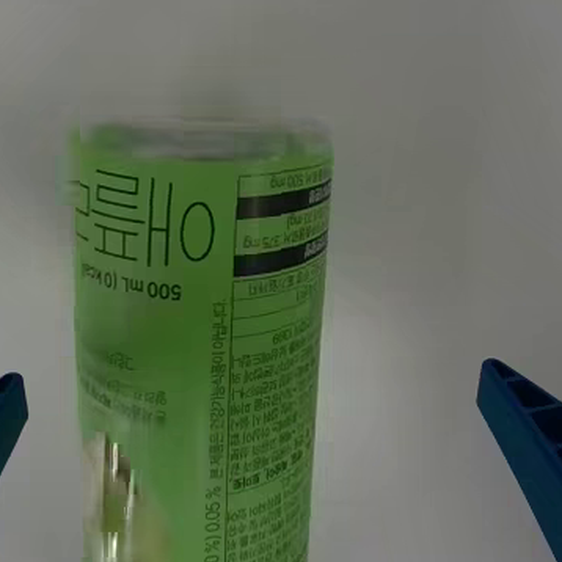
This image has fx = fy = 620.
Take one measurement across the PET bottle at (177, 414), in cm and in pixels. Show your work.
True span ≈ 5.8 cm
Edge pixels: (79, 414), (316, 414)
Span in pixels = 316 − 79 = 237 px
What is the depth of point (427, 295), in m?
0.190
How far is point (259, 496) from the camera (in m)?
0.143
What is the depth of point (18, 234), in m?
0.193
